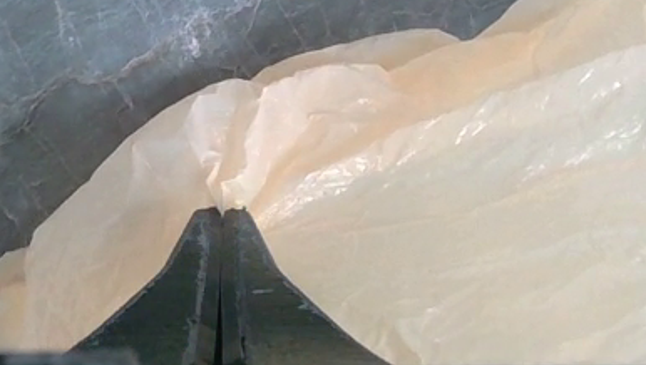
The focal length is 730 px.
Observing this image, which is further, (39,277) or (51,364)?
(39,277)

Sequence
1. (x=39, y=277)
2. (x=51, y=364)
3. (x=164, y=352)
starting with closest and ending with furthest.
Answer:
(x=51, y=364)
(x=164, y=352)
(x=39, y=277)

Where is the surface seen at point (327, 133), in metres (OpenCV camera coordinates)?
(0.000, -0.013, 0.186)

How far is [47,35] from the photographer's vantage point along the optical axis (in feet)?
0.57

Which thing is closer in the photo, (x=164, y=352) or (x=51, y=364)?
(x=51, y=364)

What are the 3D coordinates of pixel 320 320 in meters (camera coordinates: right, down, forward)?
(-0.001, 0.017, 0.093)

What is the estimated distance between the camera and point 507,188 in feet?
0.74

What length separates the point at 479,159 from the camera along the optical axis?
0.720 ft

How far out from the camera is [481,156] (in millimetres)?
219

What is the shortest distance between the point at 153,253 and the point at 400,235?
7.9 cm

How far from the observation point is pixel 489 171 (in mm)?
221

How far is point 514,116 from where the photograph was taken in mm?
224

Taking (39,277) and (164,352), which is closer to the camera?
(164,352)

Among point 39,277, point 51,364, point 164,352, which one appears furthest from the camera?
point 39,277

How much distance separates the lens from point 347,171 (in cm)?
19.2

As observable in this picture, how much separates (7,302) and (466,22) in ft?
0.68

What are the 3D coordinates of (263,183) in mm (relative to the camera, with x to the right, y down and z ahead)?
(-14, 0, 171)

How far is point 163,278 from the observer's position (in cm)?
10.5

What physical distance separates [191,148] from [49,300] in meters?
0.04

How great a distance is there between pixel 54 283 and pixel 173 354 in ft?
0.27

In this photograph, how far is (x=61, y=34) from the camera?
176 mm

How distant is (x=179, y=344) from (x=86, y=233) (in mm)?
78

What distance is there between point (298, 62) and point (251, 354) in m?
0.16
